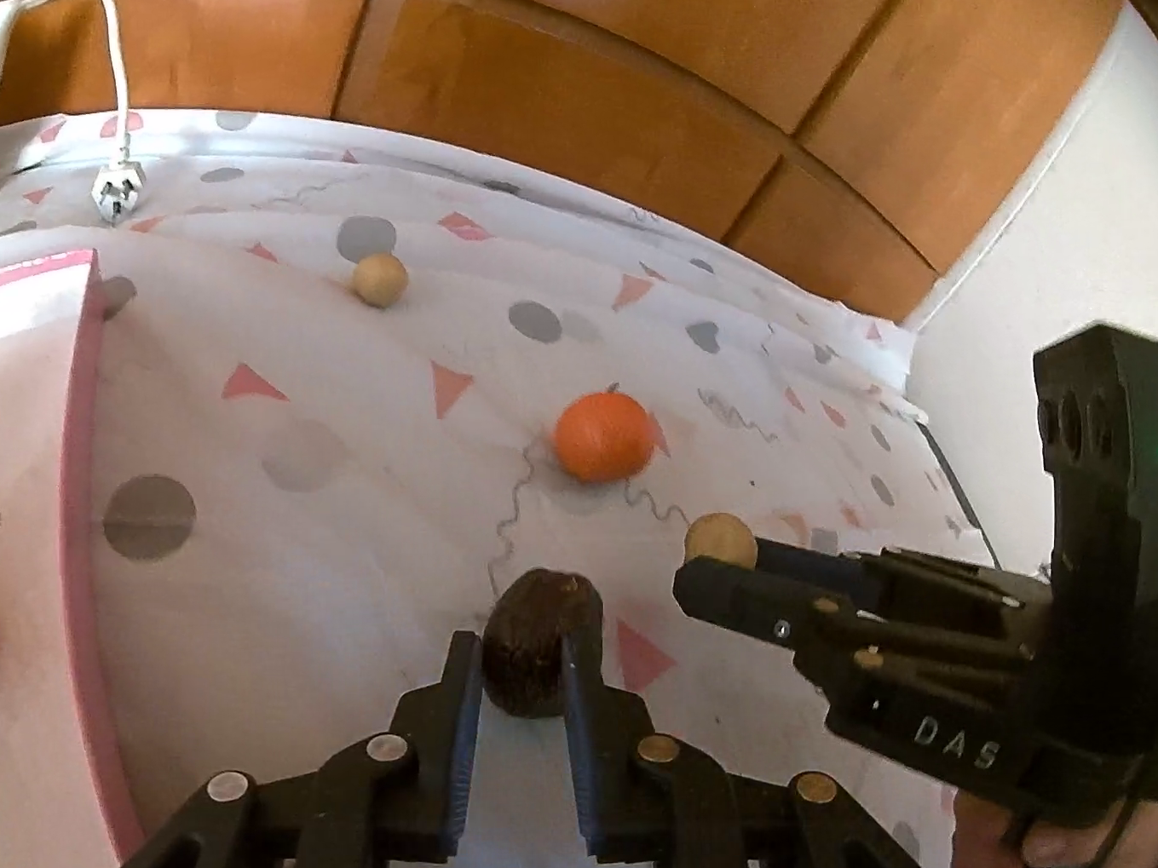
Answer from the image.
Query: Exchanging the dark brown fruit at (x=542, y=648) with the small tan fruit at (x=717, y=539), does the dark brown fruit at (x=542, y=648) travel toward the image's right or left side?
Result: Right.
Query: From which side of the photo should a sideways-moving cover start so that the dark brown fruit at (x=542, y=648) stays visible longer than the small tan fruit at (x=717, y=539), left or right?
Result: Right.
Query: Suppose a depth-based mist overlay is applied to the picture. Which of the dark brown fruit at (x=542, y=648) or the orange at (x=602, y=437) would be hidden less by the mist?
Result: The dark brown fruit.
